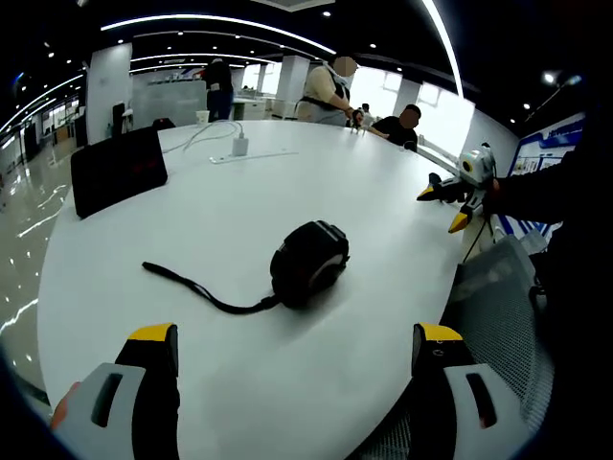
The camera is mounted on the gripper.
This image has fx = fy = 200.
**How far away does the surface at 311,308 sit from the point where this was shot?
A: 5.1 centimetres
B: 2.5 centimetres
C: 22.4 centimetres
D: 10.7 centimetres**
C

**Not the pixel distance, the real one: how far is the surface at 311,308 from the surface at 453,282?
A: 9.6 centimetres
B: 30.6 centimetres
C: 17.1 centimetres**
B

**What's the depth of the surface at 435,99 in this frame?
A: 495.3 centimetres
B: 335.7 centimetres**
B

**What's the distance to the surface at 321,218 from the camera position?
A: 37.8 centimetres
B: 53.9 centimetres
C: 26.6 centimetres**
A

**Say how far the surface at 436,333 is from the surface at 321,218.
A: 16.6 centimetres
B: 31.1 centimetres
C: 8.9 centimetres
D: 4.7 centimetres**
B

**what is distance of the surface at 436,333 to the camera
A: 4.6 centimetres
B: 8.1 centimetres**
B

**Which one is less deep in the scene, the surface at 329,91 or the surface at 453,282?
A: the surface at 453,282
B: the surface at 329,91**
A

